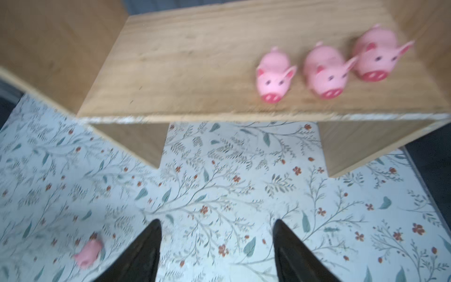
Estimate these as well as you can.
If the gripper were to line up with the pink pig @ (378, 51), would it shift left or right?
Right.
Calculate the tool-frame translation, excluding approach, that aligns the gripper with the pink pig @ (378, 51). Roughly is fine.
0.14 meters right, then 0.09 meters up.
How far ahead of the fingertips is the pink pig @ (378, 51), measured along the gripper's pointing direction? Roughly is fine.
0.09 meters.
